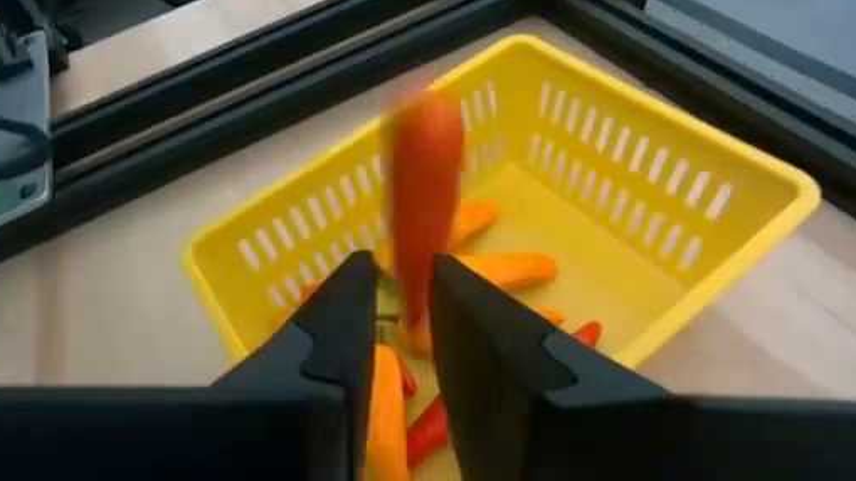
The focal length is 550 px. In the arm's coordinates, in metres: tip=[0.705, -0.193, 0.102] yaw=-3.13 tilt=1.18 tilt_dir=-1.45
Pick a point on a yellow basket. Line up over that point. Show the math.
Yellow basket: at (690, 162)
Where the gripper would land: (465, 444)
Gap right in the picture ≈ 0.085 m
Gap up in the picture ≈ 0.062 m
Picture right, in the arm's axes = (cos(yaw), sin(yaw)) = (cos(-3.13), sin(-3.13)) = (-1.000, -0.012)
Picture up, in the arm's axes = (-sin(yaw), cos(yaw)) = (0.012, -1.000)
Move = gap right × picture right + gap up × picture up = 0.085 × (-1.000, -0.012) + 0.062 × (0.012, -1.000) = (-0.084, -0.063) m
Target = tip + move = (0.705, -0.193) + (-0.084, -0.063) = (0.621, -0.256) m
Length of the move = √((-0.084)² + (-0.063)²) = 0.105 m
Lined up already (within 0.02 m)? 0.105 ≥ 0.02, so no
